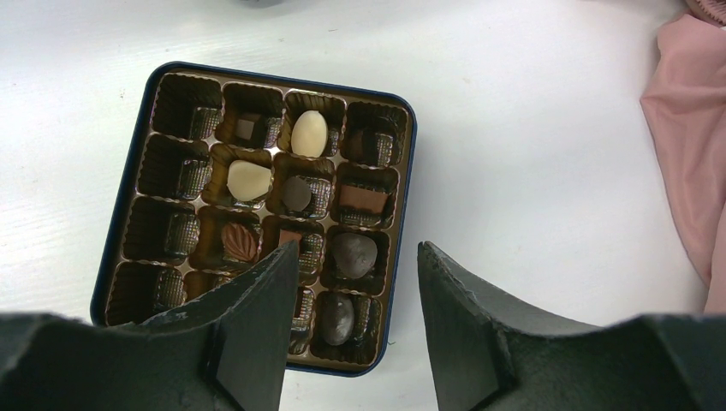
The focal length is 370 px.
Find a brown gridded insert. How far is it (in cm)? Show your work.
Position in the image: (223, 117)
Edges: (133, 199), (399, 238)
Size in the image = sqrt((399 - 133)^2 + (238 - 199)^2) = 269 px
Real size ≈ 17.4 cm
Depth = focal length * real size / size in the image = 370 * 17.4 / 269 = 23.9 cm
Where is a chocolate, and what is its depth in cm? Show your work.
Position in the image: (354, 247)
Edges: (354, 234), (354, 278)
Size in the image = 278 - 234 = 44 px
Real size ≈ 3.1 cm
Depth = focal length * real size / size in the image = 370 * 3.1 / 44 = 26.1 cm
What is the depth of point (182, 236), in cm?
27.6
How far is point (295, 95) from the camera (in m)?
0.249
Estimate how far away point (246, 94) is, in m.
0.256
